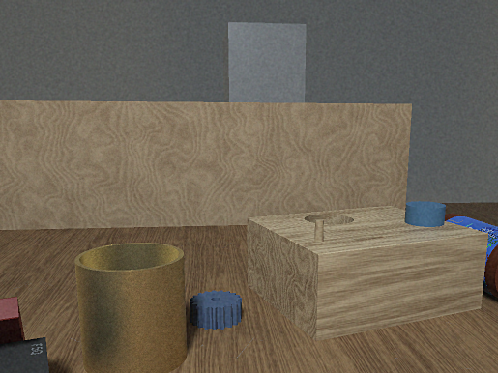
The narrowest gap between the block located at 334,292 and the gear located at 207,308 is 3.6cm.
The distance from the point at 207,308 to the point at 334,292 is 10.6cm.
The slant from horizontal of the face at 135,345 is 90°.
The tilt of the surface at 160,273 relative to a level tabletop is 90°.
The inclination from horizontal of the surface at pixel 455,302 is 90°.
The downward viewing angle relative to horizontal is 9°.
